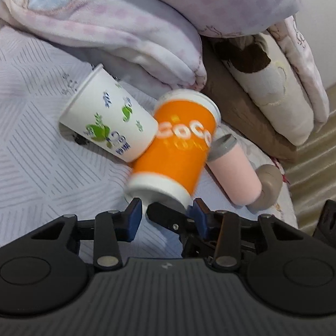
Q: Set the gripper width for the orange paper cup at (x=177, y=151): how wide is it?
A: 0.059 meters
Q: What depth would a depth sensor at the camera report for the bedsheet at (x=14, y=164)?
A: 0.128 meters
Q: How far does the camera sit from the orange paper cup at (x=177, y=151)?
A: 0.184 meters
